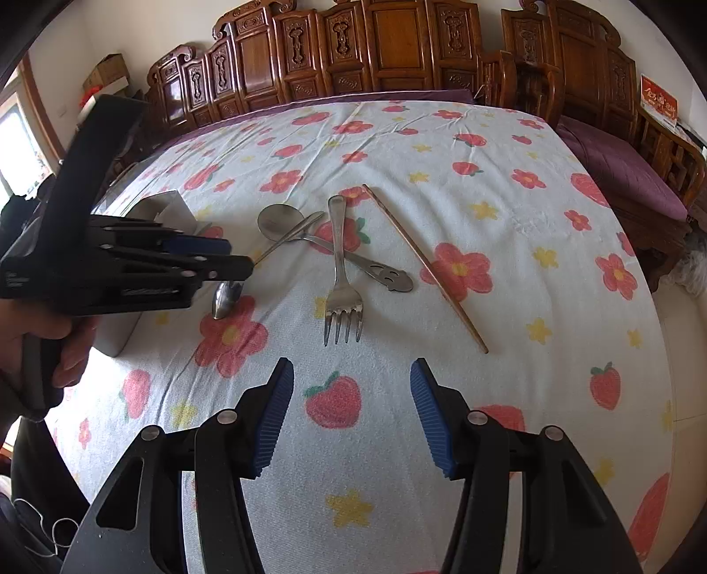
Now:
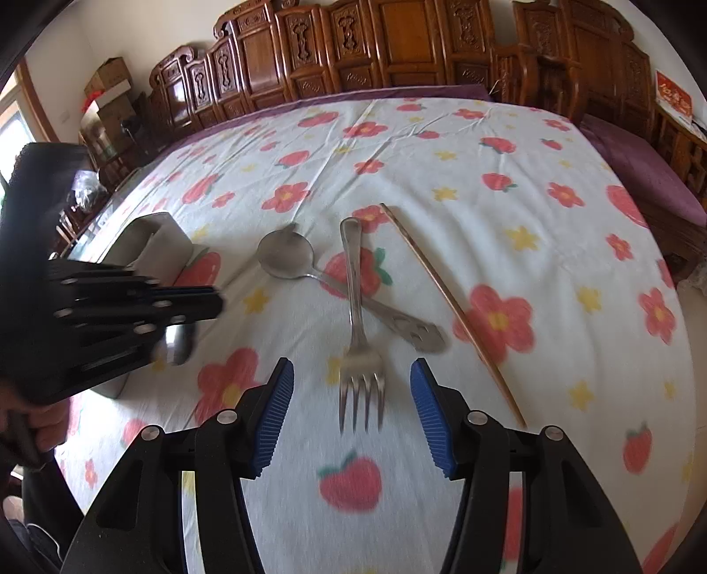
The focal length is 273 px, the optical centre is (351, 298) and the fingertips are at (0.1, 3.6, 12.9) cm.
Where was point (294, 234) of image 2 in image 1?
[289, 207]
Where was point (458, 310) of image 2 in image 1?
[425, 261]
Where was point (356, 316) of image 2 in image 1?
[339, 265]
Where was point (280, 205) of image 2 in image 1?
[277, 188]
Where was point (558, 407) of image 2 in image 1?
[518, 339]
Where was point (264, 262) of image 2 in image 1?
[263, 227]
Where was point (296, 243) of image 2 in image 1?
[290, 213]
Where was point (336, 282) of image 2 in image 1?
[323, 242]
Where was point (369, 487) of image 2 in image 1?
[350, 404]
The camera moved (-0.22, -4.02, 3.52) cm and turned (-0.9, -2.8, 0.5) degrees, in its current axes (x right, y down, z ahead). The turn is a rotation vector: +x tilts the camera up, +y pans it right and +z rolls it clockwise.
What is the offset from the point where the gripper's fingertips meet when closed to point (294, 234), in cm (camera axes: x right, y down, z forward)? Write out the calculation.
In image 1: (289, 207)
Lens distortion: too large to triangulate
Depth ≈ 22.1 cm
Right of the camera ≈ -4.8 cm
Down from the camera ≈ -5.3 cm
From the fingertips = (right, down, depth) − fingertips = (-4.8, -5.3, 22.1) − (0.1, 3.6, 12.9) = (-4.9, -8.9, 9.2) cm
Would the fingertips close on that exact spot? no
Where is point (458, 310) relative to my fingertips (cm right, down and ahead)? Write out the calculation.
In image 1: (425, 261)
Lens distortion: small
With the camera's turn undone = (425, 261) rotated by (0.9, 2.8, -0.5) degrees = (439, 255)
Parallax in y = 255 − 310 = -55 px
Pixels from centre = 255 − 298 = -43 px
Depth = (focal length × move down − pixels from centre × move ahead) ÷ parallax = (273 × (-4.02) − (-43) × 3.52) ÷ (-55) = (-1097.46 − (-151.36)) ÷ (-55) = -946.1 ÷ (-55) = 17.2 cm
Right of the camera ≈ 7.1 cm
Down from the camera ≈ 0.8 cm
From the fingertips = (right, down, depth) − fingertips = (7.1, 0.8, 17.2) − (0.1, 3.6, 12.9) = (7.0, -2.8, 4.3) cm
Would the fingertips close on that exact spot? no
